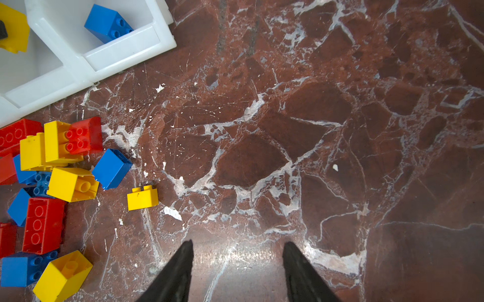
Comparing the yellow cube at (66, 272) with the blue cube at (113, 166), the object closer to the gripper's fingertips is the blue cube.
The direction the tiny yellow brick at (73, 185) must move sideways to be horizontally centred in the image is right.
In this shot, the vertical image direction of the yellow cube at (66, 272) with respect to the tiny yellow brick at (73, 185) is down.
